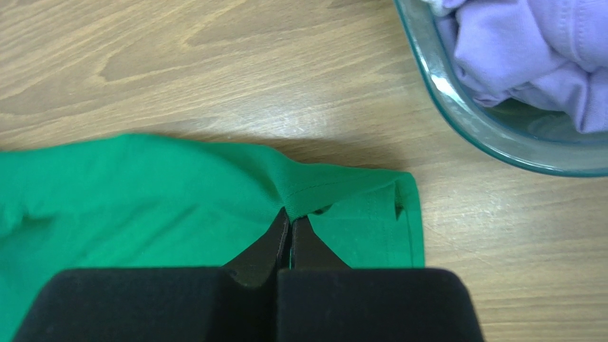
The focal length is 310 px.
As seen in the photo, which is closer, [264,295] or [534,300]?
[264,295]

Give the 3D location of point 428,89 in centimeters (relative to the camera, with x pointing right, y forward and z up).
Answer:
(6.4, 15.9, 4.3)

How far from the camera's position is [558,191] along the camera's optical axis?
221 mm

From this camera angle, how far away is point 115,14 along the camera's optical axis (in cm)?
29.6

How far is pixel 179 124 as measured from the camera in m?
0.298

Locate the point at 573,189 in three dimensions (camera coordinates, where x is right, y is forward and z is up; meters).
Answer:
(0.192, 0.218, -0.012)

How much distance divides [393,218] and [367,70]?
0.395 feet

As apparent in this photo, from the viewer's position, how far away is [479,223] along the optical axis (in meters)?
0.240

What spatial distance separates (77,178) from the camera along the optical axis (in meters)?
0.333

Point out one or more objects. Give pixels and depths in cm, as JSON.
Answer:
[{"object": "basket", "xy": [464, 121], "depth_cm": 15.5}, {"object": "lavender shirt", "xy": [528, 57], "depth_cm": 14.3}]

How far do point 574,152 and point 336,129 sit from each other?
0.503ft

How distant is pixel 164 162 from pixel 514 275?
1.045 feet

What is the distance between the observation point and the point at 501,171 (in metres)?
0.229

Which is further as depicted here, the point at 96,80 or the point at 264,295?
the point at 96,80

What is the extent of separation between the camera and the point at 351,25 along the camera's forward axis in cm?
23.9

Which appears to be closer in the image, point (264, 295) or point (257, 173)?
point (264, 295)

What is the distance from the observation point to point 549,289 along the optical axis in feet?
0.770

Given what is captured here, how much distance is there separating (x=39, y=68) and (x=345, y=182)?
35.8 centimetres
